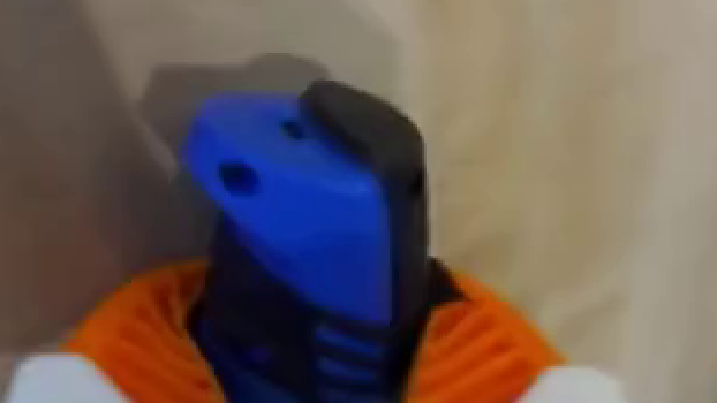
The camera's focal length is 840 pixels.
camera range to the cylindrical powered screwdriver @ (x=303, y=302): 0.130 m
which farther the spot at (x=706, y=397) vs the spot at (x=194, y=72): the spot at (x=706, y=397)
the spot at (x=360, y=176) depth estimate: 0.124 m
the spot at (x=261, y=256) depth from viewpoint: 0.130 m
